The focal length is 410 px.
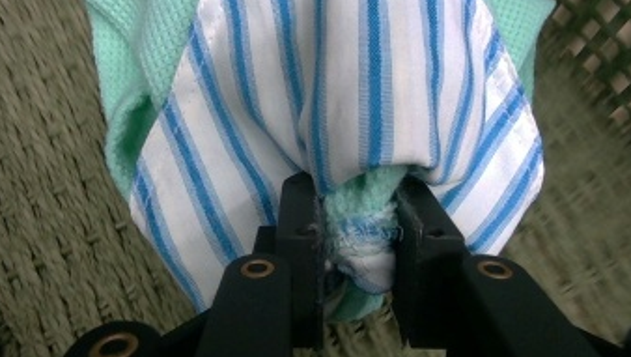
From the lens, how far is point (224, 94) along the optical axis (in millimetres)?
97

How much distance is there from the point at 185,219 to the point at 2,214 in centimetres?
11.1

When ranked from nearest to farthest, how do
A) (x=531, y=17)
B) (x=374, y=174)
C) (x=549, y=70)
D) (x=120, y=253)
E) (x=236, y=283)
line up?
(x=236, y=283) → (x=374, y=174) → (x=531, y=17) → (x=120, y=253) → (x=549, y=70)

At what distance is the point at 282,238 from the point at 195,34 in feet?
0.177

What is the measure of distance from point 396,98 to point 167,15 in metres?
0.060

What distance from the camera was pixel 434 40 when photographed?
0.274 feet

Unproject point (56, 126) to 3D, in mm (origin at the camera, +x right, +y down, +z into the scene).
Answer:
(-108, -22, 168)

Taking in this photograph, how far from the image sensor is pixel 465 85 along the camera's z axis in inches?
3.47

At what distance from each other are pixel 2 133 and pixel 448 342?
0.607 feet

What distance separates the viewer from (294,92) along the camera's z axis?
9.4cm

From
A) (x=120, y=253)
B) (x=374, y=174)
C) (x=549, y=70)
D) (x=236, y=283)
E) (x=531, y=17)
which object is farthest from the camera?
(x=549, y=70)

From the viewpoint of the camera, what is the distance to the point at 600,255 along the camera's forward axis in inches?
6.31

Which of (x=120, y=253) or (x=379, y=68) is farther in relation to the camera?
(x=120, y=253)

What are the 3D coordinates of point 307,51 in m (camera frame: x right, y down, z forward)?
(-0.002, -0.029, 0.091)

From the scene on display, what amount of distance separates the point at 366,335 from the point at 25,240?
0.445 feet

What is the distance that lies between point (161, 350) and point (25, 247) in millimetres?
130

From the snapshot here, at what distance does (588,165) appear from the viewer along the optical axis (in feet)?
0.555

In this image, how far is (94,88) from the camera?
0.173m

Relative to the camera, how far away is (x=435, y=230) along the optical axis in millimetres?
78

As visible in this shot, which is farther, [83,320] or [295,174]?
[83,320]

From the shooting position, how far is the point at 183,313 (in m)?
0.150

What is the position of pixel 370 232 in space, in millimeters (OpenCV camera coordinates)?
(12, 12, 88)

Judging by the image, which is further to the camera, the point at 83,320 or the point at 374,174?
the point at 83,320
